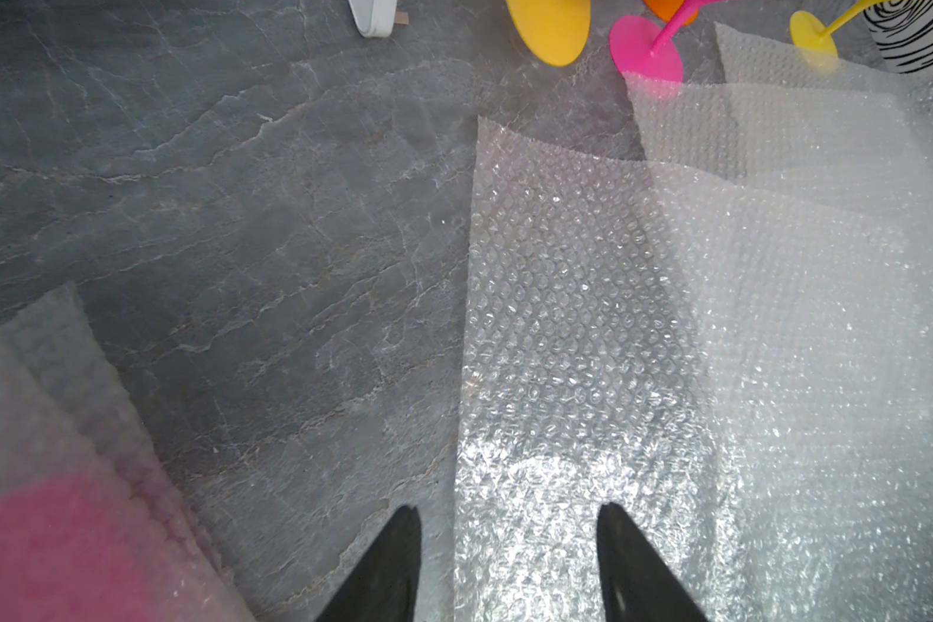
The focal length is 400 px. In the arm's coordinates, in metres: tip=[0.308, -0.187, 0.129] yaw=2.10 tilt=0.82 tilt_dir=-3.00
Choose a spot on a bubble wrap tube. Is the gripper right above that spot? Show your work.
Bubble wrap tube: pixel (67, 572)
Spot straight below the gripper: (419, 467)
Error right in the image ≈ -0.128 m
Error up in the image ≈ -0.029 m
Image right, in the arm's axes = (cos(yaw), sin(yaw)) = (cos(2.10), sin(2.10)) = (-0.505, 0.863)
Image up, in the arm's axes = (-sin(yaw), cos(yaw)) = (-0.863, -0.505)
Move = error right × image right + error up × image up = -0.128 × (-0.505, 0.863) + (-0.029) × (-0.863, -0.505) = (0.090, -0.096) m
New position = tip + move = (0.308, -0.187) + (0.090, -0.096) = (0.398, -0.283) m
Length of the move = √(0.090² + (-0.096)²) = 0.132 m
Lined up (within 0.02 m)? 0.132 ≥ 0.02, so no
